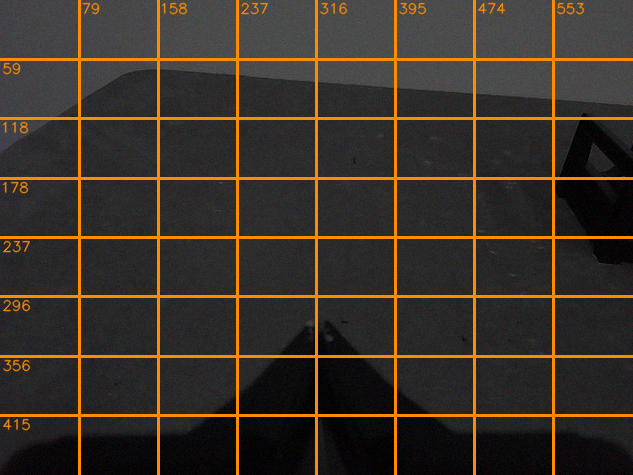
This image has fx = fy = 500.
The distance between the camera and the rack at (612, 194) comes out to 39 cm.
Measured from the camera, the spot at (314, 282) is 34 cm away.
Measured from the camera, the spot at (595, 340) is 31 cm away.
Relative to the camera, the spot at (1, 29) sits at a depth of 71 cm.
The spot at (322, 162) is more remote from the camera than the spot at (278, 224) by 10 cm.
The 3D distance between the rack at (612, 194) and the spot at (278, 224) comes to 26 cm.
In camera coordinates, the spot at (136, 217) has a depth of 40 cm.
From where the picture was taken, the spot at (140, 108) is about 60 cm away.
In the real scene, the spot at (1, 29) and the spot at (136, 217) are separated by 52 cm, point to point.
